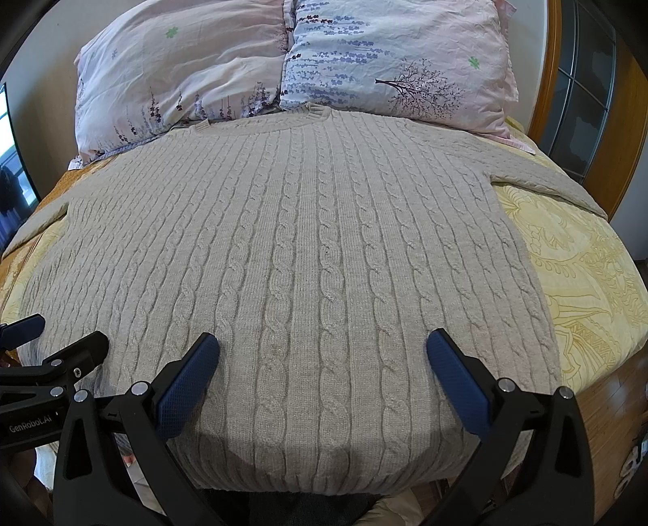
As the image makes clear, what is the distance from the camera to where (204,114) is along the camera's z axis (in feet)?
1.13

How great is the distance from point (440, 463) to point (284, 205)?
185 mm

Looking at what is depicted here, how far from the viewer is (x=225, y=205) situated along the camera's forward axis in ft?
0.60

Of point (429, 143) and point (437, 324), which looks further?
point (429, 143)

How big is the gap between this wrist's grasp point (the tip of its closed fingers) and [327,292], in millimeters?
21

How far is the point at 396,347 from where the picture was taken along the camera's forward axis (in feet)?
0.36

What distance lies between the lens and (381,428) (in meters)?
0.09

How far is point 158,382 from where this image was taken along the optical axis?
2.61 inches

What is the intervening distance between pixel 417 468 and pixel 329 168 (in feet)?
0.75

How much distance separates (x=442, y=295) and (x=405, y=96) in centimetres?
32.9

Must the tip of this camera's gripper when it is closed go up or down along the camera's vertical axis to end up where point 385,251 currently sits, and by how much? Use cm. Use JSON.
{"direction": "up", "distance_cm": 4.4}

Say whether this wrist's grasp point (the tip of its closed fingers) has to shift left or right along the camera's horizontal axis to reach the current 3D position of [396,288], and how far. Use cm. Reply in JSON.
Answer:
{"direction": "right", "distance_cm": 3.9}

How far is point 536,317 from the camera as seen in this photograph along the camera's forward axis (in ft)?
0.37

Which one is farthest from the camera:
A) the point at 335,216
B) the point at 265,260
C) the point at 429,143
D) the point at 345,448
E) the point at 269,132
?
the point at 269,132

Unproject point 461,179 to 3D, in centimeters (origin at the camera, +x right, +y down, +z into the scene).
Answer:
(13.4, -8.2, 20.6)

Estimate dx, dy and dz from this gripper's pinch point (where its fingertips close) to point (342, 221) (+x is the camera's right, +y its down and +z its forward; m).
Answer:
(0.012, -0.065, 0.038)

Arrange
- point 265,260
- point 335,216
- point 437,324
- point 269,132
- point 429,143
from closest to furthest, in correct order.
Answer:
point 437,324
point 265,260
point 335,216
point 429,143
point 269,132

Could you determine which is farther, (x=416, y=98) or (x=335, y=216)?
(x=416, y=98)

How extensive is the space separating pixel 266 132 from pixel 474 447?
1.203 ft

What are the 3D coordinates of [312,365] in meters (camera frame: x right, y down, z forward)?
(-0.005, 0.046, 0.105)

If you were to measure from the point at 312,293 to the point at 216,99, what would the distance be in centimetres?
38.6

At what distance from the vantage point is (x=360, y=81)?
0.30 m

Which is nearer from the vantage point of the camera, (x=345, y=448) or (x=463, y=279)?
(x=345, y=448)

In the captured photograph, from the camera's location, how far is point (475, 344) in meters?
0.11

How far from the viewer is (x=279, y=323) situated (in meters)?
0.12

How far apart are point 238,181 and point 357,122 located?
7.66 inches

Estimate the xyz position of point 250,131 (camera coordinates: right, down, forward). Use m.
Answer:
(-0.100, -0.182, 0.299)
